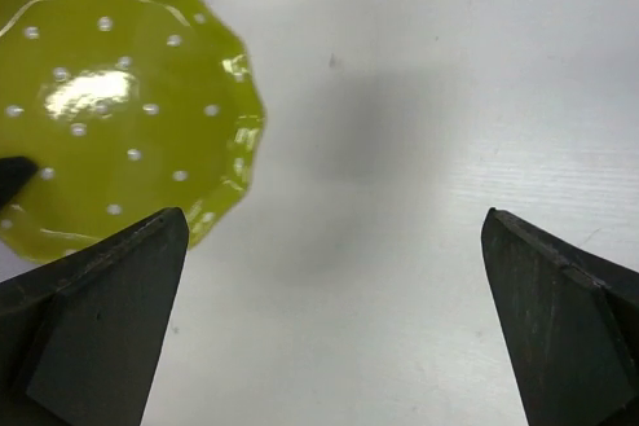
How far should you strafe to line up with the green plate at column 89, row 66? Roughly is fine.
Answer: Left 15 centimetres
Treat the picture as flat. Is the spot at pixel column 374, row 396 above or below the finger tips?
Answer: Below
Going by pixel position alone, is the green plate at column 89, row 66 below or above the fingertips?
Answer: Above
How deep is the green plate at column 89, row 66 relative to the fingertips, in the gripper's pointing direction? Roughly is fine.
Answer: ~16 centimetres
